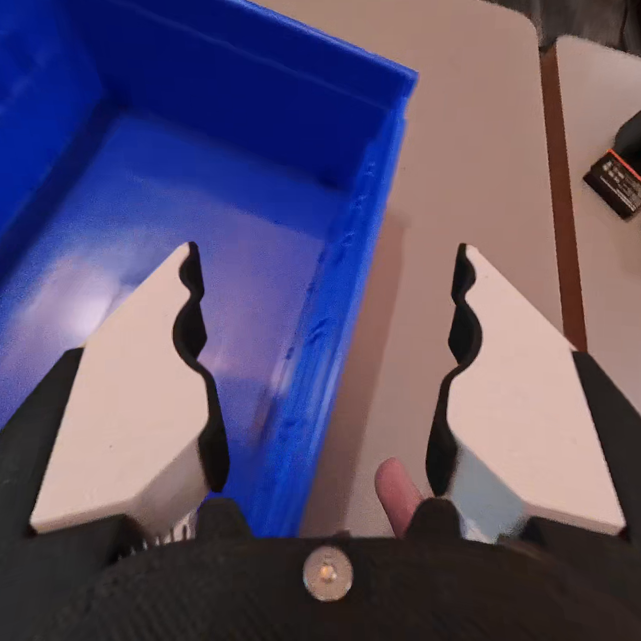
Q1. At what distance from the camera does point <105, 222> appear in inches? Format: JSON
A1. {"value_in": 10.3}

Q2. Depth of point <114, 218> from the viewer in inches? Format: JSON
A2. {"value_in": 10.4}

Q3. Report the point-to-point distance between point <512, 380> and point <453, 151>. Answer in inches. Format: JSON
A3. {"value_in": 12.2}

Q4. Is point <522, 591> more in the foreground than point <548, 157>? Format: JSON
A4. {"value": true}

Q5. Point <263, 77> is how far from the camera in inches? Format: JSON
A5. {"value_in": 9.3}

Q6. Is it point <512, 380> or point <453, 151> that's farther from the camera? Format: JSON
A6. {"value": "point <453, 151>"}

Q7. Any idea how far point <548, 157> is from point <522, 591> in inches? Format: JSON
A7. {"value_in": 16.9}

